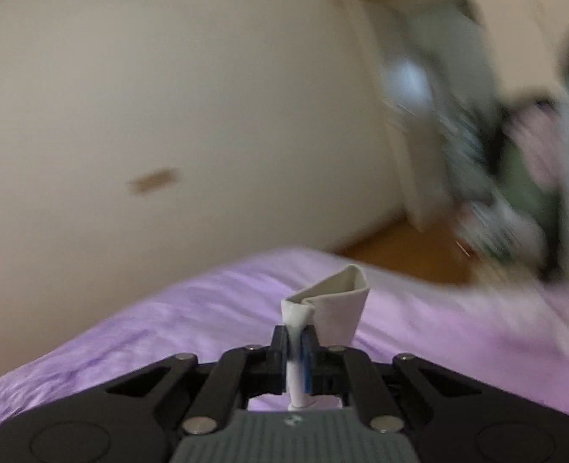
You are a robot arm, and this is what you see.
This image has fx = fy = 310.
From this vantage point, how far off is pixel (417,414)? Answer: 2.3 inches, roughly.
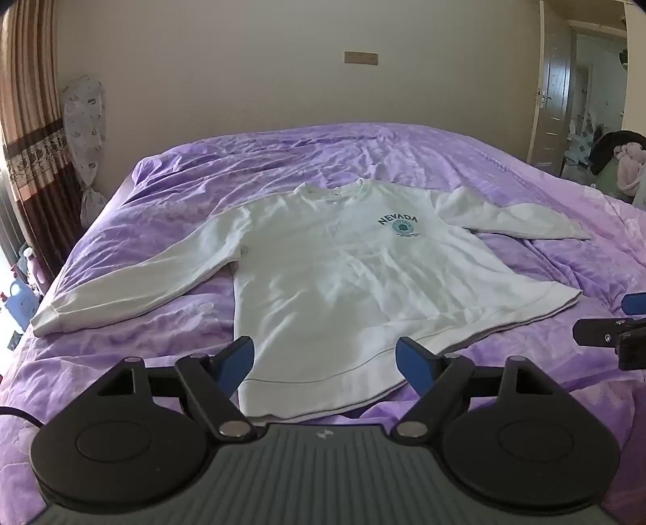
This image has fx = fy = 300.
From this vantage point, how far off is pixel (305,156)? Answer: 42.1 inches, roughly.
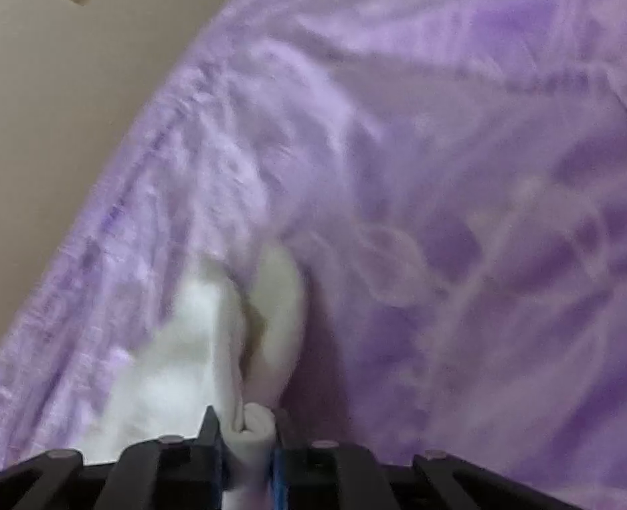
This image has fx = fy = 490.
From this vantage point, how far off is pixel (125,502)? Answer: 2.5 inches, roughly.
